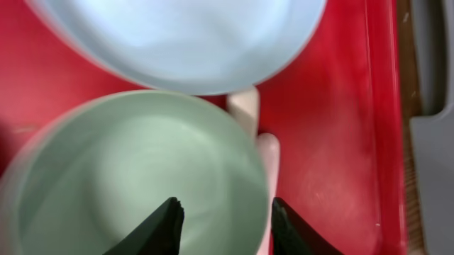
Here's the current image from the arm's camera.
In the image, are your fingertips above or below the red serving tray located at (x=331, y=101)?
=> Below.
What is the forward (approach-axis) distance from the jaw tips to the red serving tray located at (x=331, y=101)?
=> 0.107m.
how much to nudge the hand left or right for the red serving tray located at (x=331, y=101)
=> 0.086m to the right.
